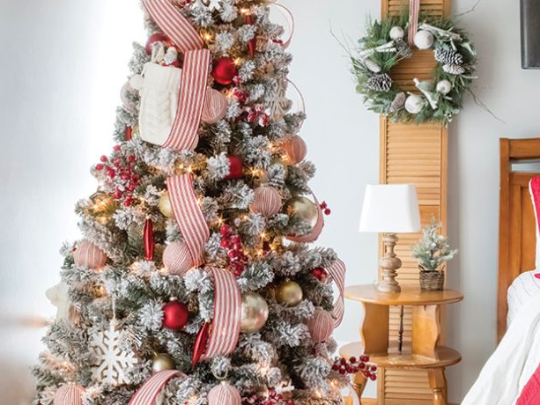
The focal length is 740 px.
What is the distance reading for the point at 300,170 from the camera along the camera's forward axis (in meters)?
1.86

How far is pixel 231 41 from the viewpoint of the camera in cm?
166

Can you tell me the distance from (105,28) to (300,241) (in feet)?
3.68

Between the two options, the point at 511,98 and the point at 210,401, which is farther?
the point at 511,98

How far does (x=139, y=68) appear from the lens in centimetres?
170

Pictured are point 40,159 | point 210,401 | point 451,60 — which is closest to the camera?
point 210,401

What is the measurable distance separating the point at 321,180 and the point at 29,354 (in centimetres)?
218

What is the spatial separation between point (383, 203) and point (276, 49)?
5.42 feet

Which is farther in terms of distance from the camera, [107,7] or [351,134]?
[351,134]

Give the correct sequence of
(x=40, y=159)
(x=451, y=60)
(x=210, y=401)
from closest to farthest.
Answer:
(x=210, y=401), (x=40, y=159), (x=451, y=60)

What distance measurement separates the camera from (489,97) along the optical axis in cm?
365

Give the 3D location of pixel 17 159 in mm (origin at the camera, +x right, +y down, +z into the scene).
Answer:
(-633, -107, 1848)

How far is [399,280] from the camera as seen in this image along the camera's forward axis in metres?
3.71

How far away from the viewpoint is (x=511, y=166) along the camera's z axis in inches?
142

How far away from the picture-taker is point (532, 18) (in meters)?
3.49

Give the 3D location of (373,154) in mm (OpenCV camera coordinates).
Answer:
(531, -245, 3780)

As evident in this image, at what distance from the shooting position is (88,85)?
7.65 feet

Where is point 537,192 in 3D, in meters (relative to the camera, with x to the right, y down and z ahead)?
(1.22, -0.05, 3.37)

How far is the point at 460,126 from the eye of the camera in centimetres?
368

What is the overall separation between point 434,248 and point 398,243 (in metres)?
0.31

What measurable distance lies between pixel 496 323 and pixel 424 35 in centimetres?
144

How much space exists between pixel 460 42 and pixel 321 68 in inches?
27.7

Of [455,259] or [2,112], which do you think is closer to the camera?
[2,112]
